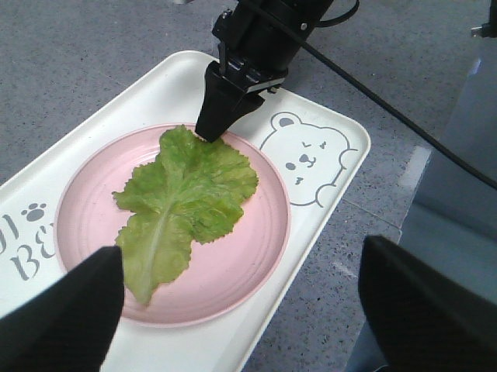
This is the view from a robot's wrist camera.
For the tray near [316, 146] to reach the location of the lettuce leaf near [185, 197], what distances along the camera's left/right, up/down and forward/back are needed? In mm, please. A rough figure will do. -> 130 mm left, then 49 mm down, then 75 mm back
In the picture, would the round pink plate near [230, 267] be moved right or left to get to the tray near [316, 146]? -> right
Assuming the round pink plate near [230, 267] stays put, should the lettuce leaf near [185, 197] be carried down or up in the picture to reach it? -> down
